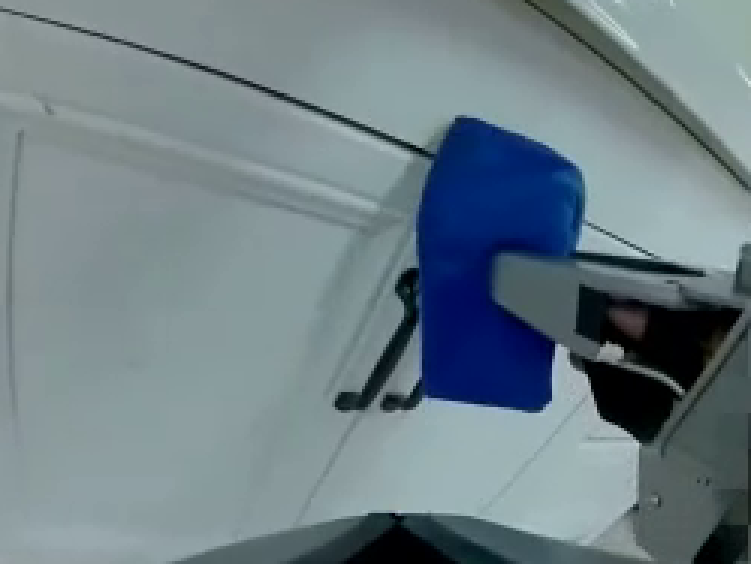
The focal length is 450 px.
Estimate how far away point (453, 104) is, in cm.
22.7
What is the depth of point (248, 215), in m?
0.228
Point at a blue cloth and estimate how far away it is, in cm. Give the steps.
Position in the image: (499, 188)
Edges: (466, 403), (515, 133)
Span in pixels = √((515 − 466)² + (403 − 133)²) = 274 px
Physical span ≈ 14.3 cm
Depth = focal length × physical span / span in pixels = 450 × 14.3 / 274 = 23.5 cm
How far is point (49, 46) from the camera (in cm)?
14.9
